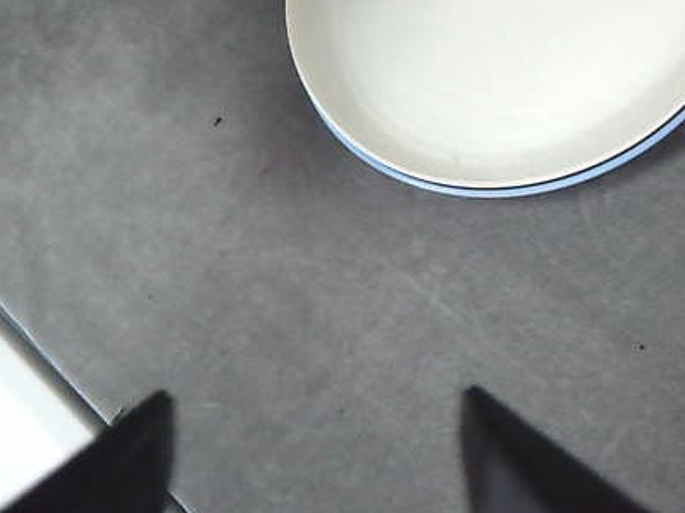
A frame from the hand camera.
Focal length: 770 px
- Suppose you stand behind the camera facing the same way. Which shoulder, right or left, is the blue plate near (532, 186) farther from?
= left
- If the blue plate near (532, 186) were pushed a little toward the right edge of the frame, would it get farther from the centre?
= yes
